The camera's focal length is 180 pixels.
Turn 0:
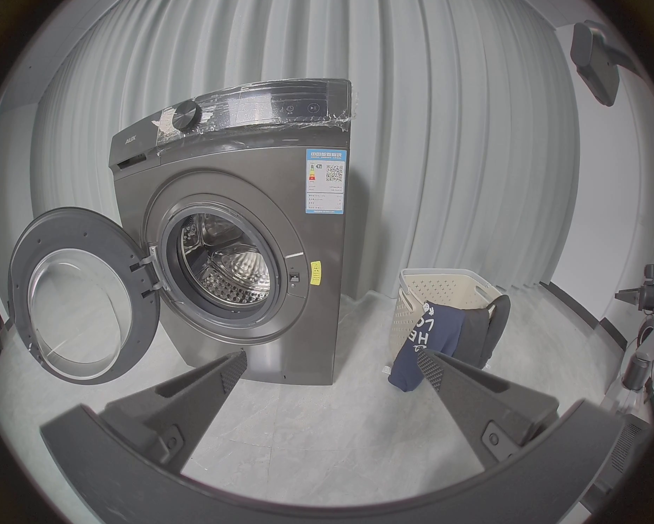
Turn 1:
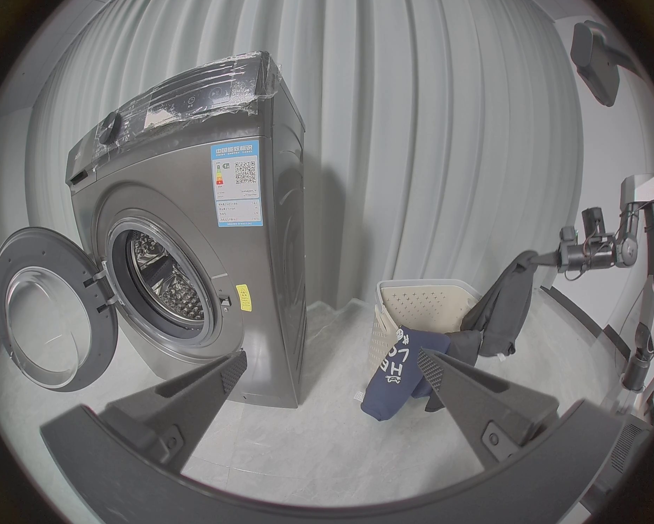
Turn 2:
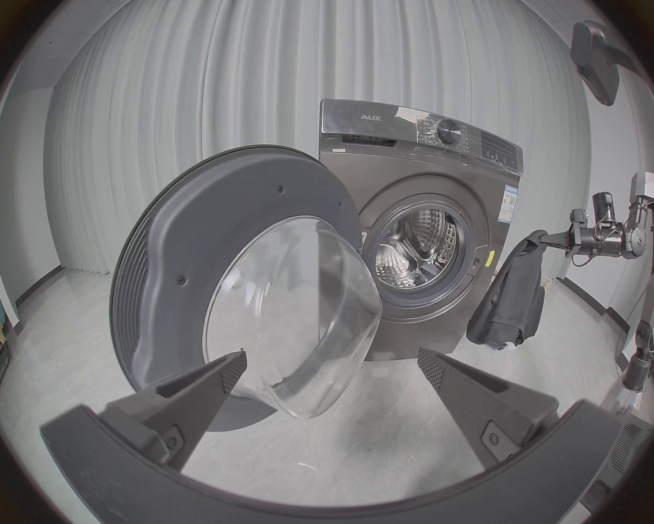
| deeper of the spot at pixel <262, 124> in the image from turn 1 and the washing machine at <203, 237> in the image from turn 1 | The washing machine at <203, 237> in the image from turn 1 |
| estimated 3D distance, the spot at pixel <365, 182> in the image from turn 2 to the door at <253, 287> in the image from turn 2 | 349 mm |
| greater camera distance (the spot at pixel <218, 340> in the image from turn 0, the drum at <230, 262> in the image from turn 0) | The drum at <230, 262> in the image from turn 0 |
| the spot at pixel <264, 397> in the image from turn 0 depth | 540 mm |
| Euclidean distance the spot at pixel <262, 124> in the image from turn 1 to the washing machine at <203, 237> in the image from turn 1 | 184 mm |
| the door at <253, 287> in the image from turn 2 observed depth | 169 mm |
